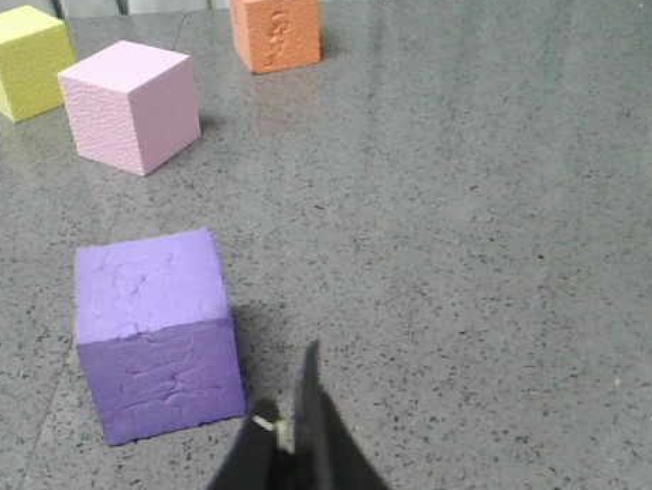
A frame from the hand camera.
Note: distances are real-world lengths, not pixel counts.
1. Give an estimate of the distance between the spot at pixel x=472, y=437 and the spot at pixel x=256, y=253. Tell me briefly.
Somewhere around 0.157 m.
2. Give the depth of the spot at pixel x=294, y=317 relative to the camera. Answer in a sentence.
That's 0.341 m.
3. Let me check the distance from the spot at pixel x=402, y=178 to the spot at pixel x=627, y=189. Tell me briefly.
0.128 m or so.
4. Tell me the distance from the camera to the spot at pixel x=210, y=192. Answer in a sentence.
The spot at pixel x=210, y=192 sits about 0.434 m away.
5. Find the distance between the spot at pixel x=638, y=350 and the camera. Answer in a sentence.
The camera is 0.320 m from the spot at pixel x=638, y=350.
